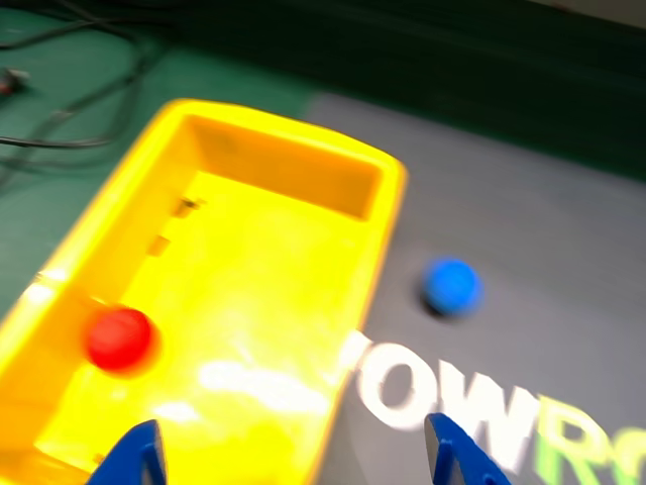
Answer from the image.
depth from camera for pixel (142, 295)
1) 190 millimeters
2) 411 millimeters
1
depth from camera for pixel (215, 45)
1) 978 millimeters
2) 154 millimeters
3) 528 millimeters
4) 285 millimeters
4
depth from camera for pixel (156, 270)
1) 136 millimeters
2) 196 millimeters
2
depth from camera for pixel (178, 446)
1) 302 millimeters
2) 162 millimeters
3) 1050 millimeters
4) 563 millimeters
2
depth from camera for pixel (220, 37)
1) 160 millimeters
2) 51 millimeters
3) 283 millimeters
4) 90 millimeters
3
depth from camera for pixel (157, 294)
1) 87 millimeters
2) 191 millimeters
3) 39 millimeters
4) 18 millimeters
2
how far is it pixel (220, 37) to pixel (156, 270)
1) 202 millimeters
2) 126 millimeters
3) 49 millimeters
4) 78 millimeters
1
